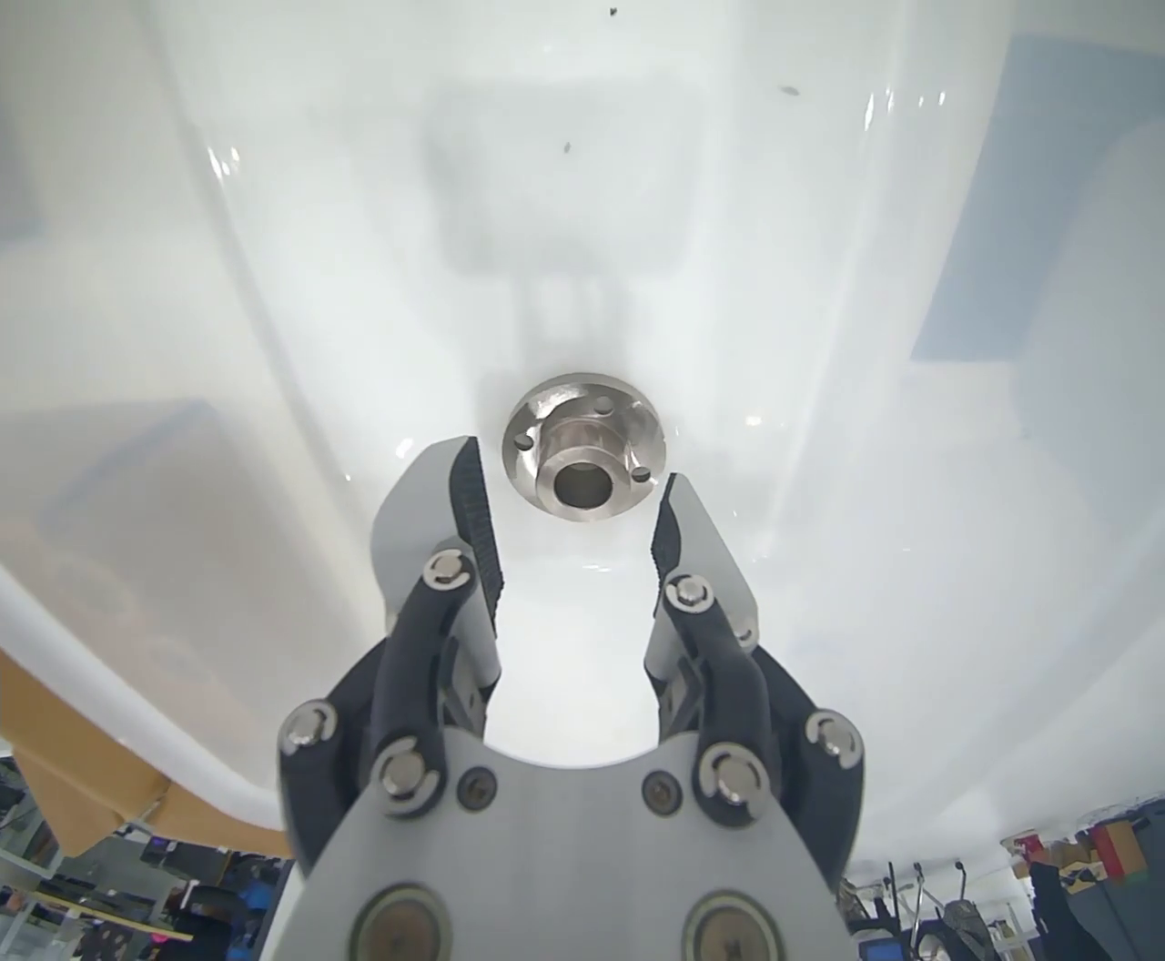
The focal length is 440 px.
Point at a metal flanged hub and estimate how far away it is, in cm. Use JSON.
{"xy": [582, 455], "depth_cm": 12.9}
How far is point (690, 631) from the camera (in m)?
0.081
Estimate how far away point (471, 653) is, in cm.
8.5
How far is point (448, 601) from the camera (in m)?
0.082
